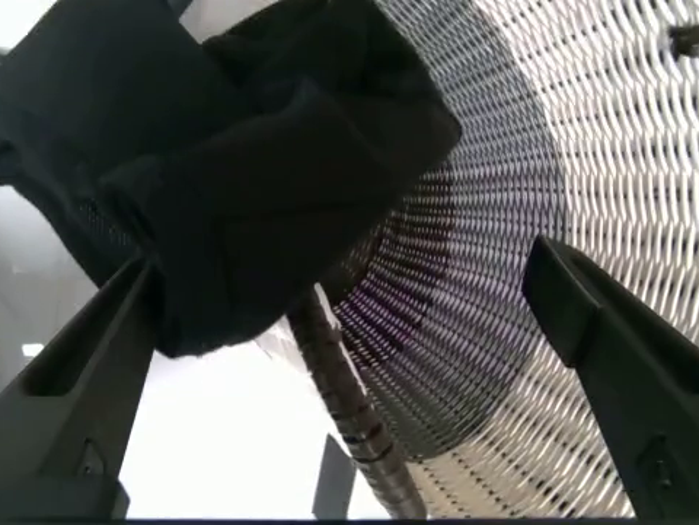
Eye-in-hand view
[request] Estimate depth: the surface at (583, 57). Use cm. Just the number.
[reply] 35.4
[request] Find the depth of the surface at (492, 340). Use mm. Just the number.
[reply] 515
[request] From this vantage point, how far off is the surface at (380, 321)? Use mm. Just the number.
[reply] 638
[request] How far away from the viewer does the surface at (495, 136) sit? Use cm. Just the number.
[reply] 47.9
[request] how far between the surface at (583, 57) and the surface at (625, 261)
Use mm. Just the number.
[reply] 172
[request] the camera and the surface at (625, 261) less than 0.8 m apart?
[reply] yes
